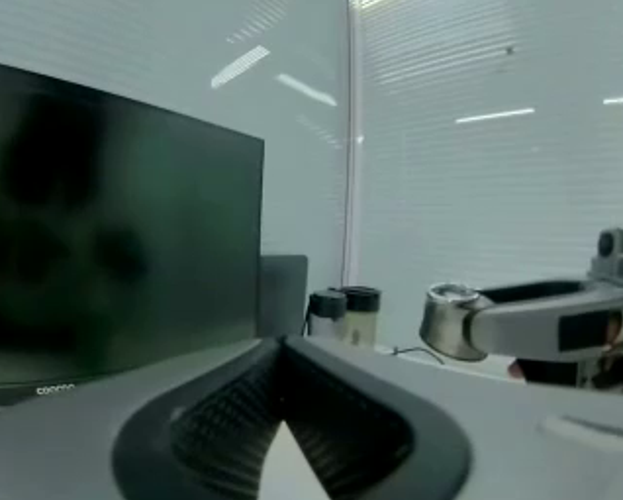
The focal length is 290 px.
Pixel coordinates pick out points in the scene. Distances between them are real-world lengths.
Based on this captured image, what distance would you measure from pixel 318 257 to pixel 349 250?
140mm

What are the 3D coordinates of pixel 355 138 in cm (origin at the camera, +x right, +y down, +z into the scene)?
(15.1, -36.0, 92.0)

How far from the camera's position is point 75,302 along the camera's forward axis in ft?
0.878

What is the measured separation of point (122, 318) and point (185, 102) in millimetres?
411

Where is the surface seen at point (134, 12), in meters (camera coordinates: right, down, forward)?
(-0.319, -0.430, 0.370)

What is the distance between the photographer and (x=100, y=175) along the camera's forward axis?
0.904 ft

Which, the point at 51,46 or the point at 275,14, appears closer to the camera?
the point at 51,46

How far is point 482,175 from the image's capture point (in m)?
0.697

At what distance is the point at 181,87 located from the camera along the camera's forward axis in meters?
0.475

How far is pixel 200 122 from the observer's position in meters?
0.374

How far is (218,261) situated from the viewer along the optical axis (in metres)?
0.422

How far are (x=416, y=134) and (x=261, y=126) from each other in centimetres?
45.4

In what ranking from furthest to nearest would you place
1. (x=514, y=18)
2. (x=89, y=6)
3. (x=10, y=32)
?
(x=514, y=18), (x=89, y=6), (x=10, y=32)

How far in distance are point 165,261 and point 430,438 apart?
0.367m

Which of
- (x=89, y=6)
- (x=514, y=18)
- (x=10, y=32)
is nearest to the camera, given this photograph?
(x=10, y=32)

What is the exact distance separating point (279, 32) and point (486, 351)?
81.6 cm

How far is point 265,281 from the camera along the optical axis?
63.1cm

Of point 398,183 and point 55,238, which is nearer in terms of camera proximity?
point 55,238

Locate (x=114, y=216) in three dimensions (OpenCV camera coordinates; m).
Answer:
(-0.227, -0.032, 0.295)

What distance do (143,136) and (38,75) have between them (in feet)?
0.476

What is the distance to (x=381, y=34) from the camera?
2.701 ft

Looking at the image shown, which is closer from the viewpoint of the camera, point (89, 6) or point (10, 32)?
point (10, 32)

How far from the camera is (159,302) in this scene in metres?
0.352
